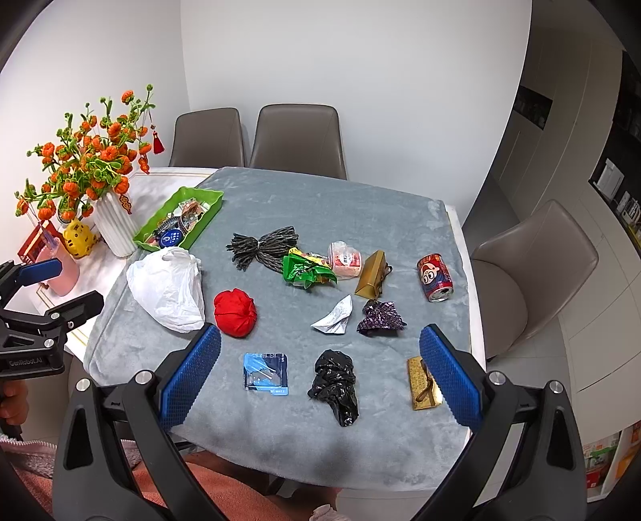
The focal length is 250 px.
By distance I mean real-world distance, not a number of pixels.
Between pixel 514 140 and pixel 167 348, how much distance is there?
11.318 feet

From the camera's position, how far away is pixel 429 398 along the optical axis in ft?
1.07

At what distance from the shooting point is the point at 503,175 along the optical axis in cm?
231.7

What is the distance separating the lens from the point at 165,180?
79.1 cm

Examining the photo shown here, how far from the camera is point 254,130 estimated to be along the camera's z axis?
1.18 metres

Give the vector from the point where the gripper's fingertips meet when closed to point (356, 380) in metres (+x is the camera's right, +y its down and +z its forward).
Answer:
(0.062, 0.174, 0.254)

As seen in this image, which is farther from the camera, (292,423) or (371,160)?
(371,160)

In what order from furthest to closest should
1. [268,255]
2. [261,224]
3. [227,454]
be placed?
[261,224] → [268,255] → [227,454]

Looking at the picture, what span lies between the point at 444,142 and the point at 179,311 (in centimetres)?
128.3

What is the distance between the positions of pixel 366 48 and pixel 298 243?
0.94 meters

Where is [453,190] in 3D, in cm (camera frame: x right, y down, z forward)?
(76.2, -38.1, 122.1)

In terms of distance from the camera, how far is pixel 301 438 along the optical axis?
0.31 metres

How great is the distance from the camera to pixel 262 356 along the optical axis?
15.88 inches

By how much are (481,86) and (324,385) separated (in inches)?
51.37

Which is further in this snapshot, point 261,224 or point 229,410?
point 261,224

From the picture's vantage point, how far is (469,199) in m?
1.23

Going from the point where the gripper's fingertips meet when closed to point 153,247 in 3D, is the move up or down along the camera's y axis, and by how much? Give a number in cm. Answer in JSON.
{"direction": "up", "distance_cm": 6.3}

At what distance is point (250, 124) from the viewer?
3.806 ft

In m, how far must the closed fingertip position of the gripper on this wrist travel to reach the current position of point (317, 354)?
0.32

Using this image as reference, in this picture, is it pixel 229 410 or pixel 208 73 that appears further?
pixel 208 73

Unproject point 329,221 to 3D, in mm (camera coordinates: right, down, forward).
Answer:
(24, -95, 638)

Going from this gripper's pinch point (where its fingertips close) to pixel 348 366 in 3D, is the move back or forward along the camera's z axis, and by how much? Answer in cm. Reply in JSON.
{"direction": "forward", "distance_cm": 23.2}

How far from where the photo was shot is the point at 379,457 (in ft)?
0.96

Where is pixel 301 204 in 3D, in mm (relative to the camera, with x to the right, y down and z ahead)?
(-50, -151, 684)

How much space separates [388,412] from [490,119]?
129.4 cm

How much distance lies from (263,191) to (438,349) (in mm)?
708

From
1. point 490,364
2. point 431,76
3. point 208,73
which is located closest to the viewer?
point 431,76
